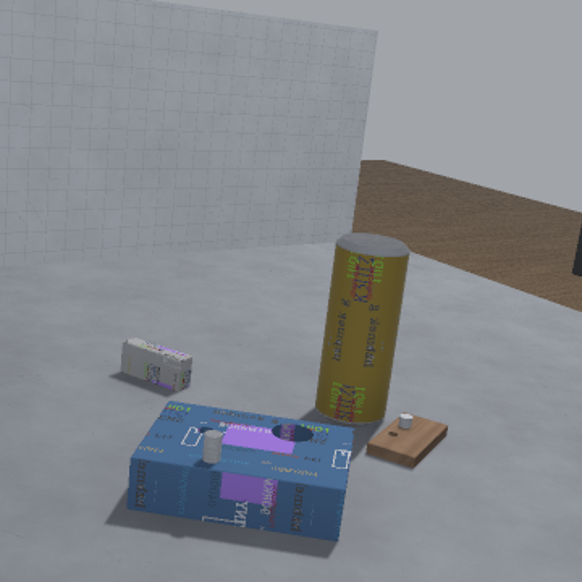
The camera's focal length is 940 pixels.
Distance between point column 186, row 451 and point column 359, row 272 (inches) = 7.2 inches
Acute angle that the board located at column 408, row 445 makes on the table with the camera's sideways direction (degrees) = 62 deg
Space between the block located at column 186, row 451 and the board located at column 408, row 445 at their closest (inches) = 1.4 inches
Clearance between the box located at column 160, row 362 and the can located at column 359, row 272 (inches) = 3.8 inches
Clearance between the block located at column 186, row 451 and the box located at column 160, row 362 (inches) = 3.6 inches
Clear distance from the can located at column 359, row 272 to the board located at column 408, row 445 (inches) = 0.4 inches
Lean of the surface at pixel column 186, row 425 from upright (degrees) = 90 deg
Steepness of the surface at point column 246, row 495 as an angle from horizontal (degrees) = 90 deg
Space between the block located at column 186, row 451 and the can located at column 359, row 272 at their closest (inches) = 2.8 inches
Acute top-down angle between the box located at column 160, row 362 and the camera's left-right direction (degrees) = 31 deg
